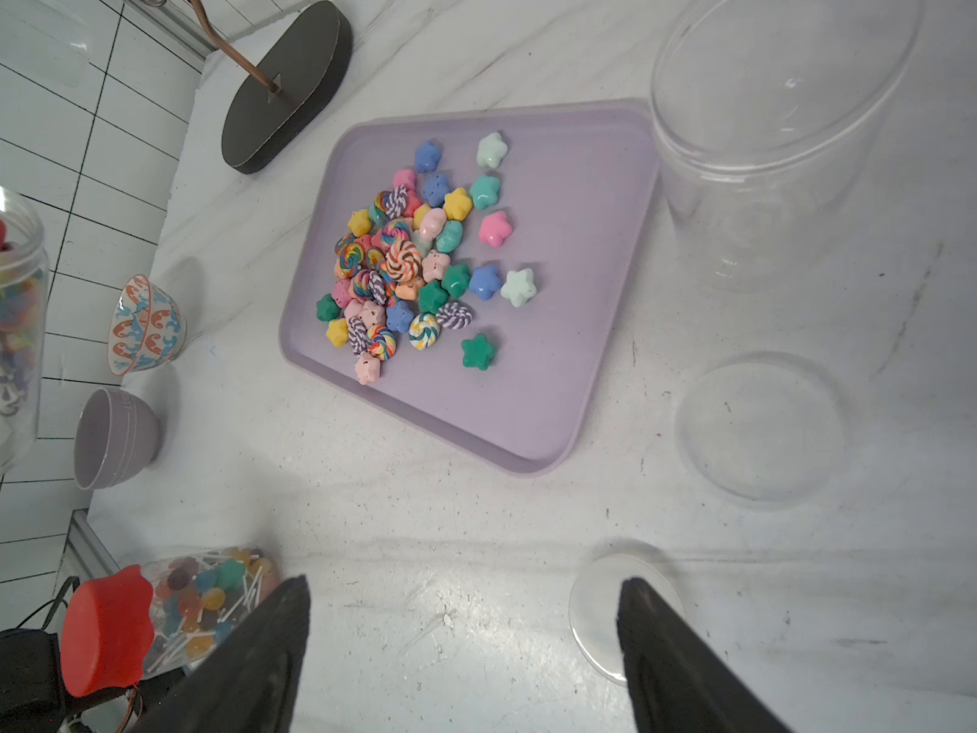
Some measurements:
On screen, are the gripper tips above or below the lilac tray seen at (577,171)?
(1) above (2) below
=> (2) below
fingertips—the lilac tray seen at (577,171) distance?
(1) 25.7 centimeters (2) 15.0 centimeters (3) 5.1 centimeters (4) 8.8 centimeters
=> (1) 25.7 centimeters
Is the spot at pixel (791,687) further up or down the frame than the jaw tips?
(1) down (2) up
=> (1) down
